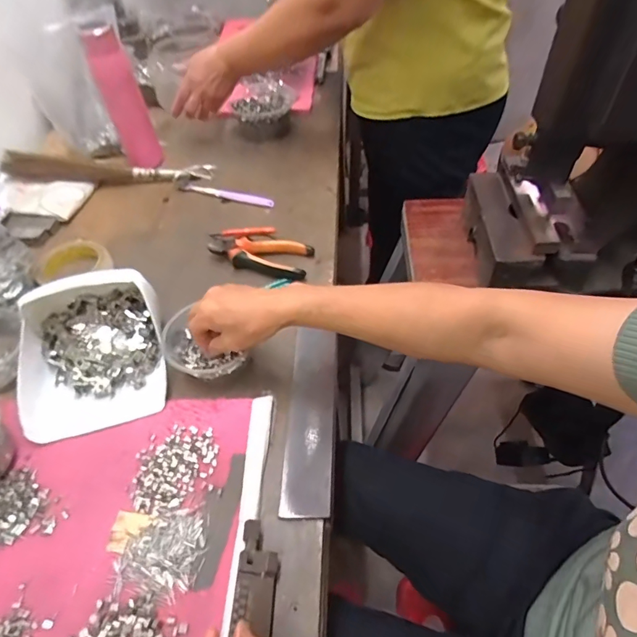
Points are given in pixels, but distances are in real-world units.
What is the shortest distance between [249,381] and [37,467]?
227 millimetres

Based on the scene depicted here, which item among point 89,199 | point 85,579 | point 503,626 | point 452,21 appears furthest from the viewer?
point 89,199

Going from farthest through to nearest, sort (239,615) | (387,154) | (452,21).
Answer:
(387,154)
(452,21)
(239,615)

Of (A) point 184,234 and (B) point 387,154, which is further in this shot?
(B) point 387,154

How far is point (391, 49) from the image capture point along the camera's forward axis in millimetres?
712

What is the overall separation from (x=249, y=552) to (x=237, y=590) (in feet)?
0.098

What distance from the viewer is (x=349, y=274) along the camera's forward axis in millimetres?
1643

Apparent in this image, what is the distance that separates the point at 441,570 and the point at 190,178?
0.721 metres

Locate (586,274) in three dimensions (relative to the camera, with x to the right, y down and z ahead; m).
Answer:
(0.361, -0.059, 0.574)

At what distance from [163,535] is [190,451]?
81mm

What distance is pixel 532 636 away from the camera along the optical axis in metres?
0.401

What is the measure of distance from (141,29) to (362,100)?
0.700 metres

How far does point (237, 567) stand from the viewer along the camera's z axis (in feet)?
1.199

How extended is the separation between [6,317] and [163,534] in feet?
1.185

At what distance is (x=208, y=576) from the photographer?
1.224 ft

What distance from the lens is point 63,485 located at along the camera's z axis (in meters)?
0.435

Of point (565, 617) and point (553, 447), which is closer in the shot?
point (565, 617)

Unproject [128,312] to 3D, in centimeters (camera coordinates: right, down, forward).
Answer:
(-22.7, -0.7, 53.4)

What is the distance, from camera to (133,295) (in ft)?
1.812

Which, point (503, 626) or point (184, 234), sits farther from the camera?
point (184, 234)

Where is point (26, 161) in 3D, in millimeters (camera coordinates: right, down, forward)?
(-493, -264, 775)

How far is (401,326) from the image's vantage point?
1.361ft

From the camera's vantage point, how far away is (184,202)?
748mm
